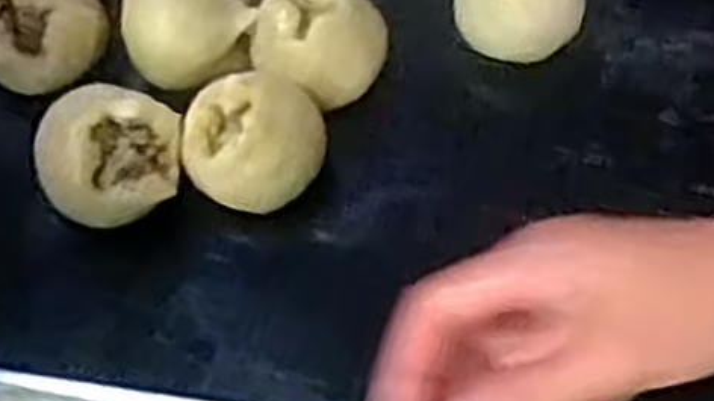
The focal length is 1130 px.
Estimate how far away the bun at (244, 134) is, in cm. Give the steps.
Endpoints: (180, 142), (327, 142)
Actual span ≈ 8.0 cm
Span in pixels = 327 − 180 = 147 px
Distance = focal length × actual span ÷ span in pixels = 1130 × 8.0 ÷ 147 = 61.5 cm
